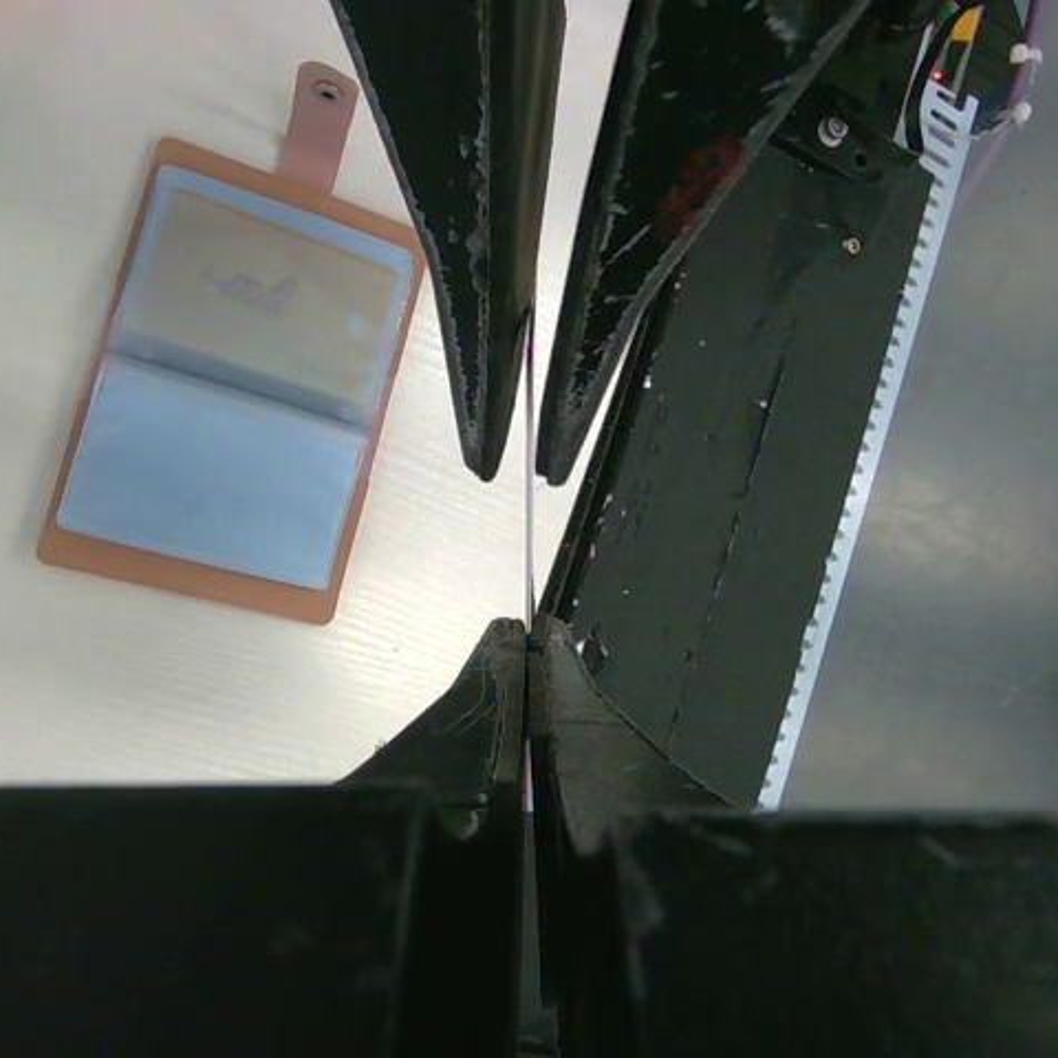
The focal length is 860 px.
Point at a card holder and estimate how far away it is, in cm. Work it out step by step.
Location: (228, 424)
Edge pixels: (182, 592), (293, 177)
Size in pixels = √((293 − 182)² + (592 − 177)²) = 430 px
Actual size ≈ 16.0 cm
Depth = focal length × actual size ÷ size in pixels = 860 × 16.0 ÷ 430 = 32.0 cm
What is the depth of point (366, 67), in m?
0.078
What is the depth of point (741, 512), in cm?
38.9
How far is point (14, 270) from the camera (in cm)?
29.3
